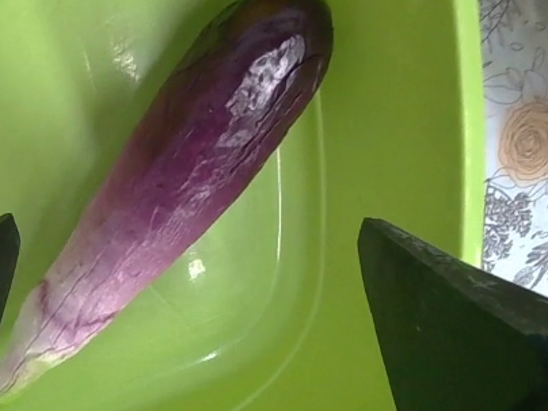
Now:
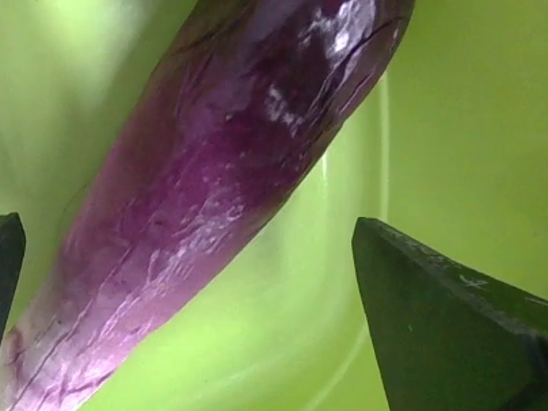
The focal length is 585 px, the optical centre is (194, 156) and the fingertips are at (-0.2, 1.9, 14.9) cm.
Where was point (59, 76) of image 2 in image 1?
[87, 100]
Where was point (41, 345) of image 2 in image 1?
[64, 284]
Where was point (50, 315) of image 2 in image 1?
[74, 260]
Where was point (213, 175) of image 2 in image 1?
[200, 150]
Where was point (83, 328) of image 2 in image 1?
[98, 268]
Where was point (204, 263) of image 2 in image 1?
[191, 223]
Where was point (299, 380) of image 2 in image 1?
[261, 359]
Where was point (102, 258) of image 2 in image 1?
[116, 214]
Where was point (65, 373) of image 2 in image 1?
[81, 308]
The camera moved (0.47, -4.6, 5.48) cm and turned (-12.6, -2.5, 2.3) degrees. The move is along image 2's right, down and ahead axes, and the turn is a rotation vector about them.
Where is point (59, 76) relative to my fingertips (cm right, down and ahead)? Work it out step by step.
Match in image 1: (87, 100)
Lens distortion: small
With the camera's turn undone = (87, 100) rotated by (12.6, 2.5, -2.3) degrees = (104, -30)
Disparity in y = -30 - 76 = -106 px
Pixels from centre = -30 - 156 = -186 px
Depth = (focal length · move down - pixels from centre · move ahead) / disparity = (585 · (-4.6) - (-186) · 5.48) / (-106) = (-2691 - (-1019.28)) / (-106) = -1671.72 / (-106) = 15.8 cm
Right of the camera = (x - centre x) · depth / focal length = (59 - 194) · 15.8 / 585 = -3.6 cm
Down from the camera = (y - centre y) · depth / focal length = (76 - 156) · 15.8 / 585 = -2.2 cm
From the fingertips = (right, down, depth) - fingertips = (-3.6, -2.2, 15.8) - (-0.2, 1.9, 14.9) = (-3.4, -4.1, 0.9) cm
Between the fingers? no
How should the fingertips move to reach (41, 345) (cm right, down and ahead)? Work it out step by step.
Match in image 1: (64, 284)
Lens distortion: small
With the camera's turn undone = (64, 284) rotated by (12.6, 2.5, -2.3) degrees = (96, 157)
Disparity in y = 157 - 345 = -188 px
Pixels from centre = 157 - 156 = 1 px
Depth = (focal length · move down - pixels from centre · move ahead) / disparity = (585 · (-4.6) - 1 · 5.48) / (-188) = (-2691 - 5.48) / (-188) = -2696.48 / (-188) = 14.3 cm
Right of the camera = (x - centre x) · depth / focal length = (41 - 194) · 14.3 / 585 = -3.7 cm
Down from the camera = (y - centre y) · depth / focal length = (345 - 156) · 14.3 / 585 = 4.6 cm
From the fingertips = (right, down, depth) - fingertips = (-3.7, 4.6, 14.3) - (-0.2, 1.9, 14.9) = (-3.5, 2.7, -0.6) cm
Between the fingers? maybe
